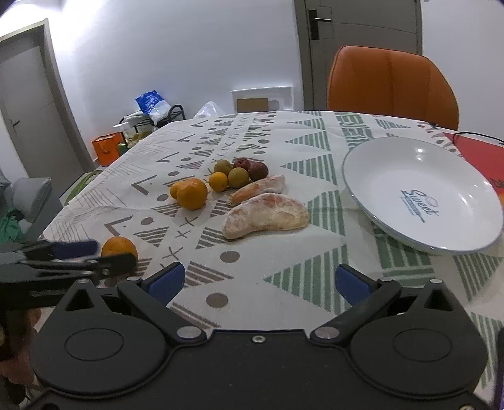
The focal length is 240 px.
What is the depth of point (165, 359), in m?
0.045
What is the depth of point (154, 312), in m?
0.063
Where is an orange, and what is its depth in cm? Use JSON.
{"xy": [191, 192], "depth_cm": 26.6}
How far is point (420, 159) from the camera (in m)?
0.266
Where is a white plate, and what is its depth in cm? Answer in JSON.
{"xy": [419, 191], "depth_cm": 24.4}
